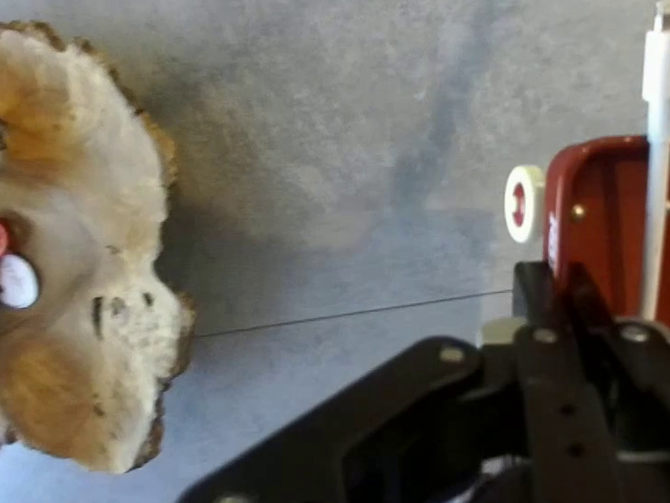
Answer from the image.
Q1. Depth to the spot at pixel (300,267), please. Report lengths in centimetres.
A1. 35.1

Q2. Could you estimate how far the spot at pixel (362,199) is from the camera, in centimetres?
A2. 32.9

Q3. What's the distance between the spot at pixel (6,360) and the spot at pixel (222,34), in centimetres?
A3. 20.9

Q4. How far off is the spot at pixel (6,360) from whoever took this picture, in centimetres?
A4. 38.4

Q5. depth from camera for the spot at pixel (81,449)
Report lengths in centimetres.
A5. 36.5

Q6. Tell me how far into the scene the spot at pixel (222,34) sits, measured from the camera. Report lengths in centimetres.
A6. 32.4

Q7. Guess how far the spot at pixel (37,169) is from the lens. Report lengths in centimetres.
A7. 34.1

